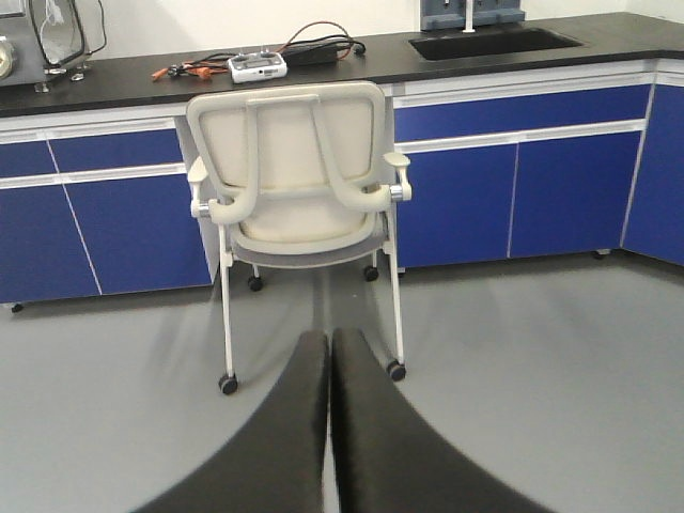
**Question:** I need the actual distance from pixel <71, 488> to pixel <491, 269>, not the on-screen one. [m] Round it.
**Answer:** about 1.4 metres

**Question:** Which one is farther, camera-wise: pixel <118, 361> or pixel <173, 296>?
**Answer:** pixel <173, 296>

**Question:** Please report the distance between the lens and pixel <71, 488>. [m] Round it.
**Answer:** about 1.2 metres

